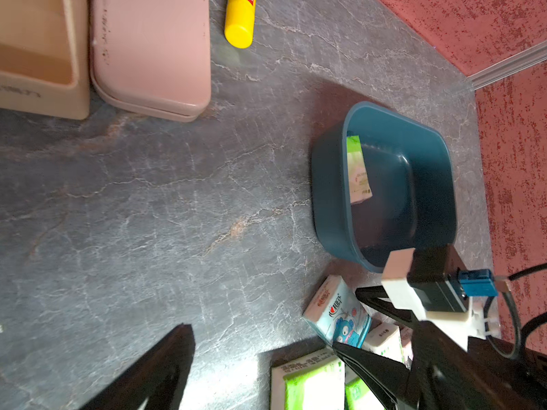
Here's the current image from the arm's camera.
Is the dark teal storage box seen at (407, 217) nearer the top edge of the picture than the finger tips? yes
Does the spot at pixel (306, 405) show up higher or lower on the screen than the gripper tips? lower
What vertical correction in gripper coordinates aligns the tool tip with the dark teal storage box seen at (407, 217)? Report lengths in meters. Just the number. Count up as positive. -0.103
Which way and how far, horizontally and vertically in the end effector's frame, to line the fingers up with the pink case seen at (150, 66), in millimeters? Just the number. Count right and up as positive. [-103, 95]
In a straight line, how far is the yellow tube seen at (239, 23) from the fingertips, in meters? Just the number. 0.236
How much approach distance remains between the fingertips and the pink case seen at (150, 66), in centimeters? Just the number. 11.5
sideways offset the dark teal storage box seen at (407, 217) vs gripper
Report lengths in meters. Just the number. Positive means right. 0.173
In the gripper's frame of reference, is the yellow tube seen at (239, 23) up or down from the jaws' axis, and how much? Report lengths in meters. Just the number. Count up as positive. 0.130
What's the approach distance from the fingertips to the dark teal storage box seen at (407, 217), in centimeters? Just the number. 26.9
